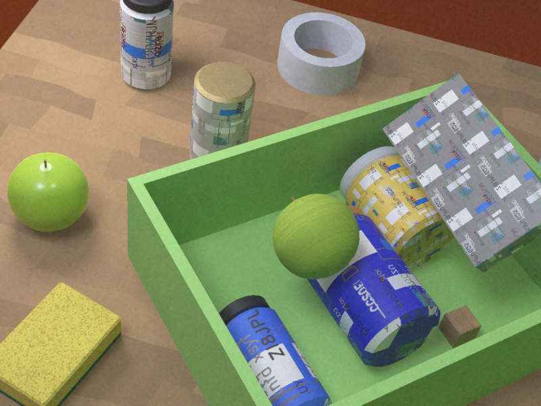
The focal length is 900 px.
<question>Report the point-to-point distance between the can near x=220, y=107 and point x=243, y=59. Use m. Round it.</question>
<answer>about 0.24 m</answer>
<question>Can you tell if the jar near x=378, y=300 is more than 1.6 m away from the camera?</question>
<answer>no</answer>
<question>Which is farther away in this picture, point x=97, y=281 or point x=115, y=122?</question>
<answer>point x=115, y=122</answer>
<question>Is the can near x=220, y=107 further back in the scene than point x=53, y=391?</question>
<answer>yes</answer>
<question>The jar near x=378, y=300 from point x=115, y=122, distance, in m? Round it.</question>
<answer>about 0.42 m</answer>
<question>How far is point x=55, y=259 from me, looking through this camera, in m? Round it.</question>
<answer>about 0.93 m</answer>
